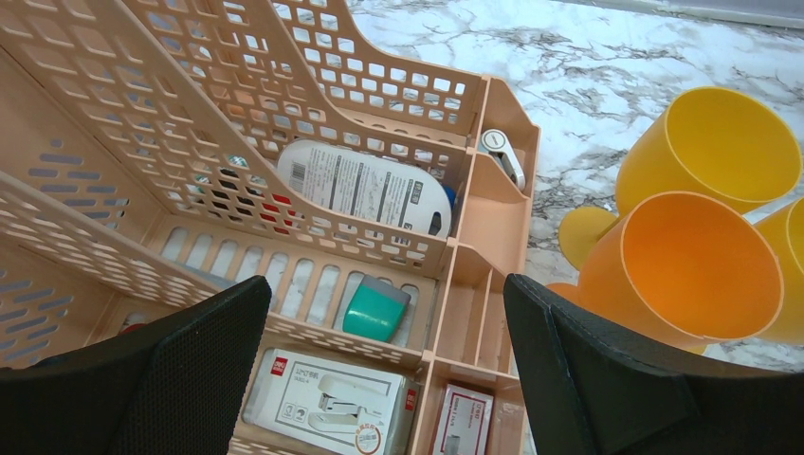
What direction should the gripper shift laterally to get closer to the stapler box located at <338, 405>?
Left
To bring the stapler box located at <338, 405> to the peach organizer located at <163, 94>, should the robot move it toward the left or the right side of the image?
Left
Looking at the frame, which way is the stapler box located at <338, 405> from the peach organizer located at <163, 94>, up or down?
Down
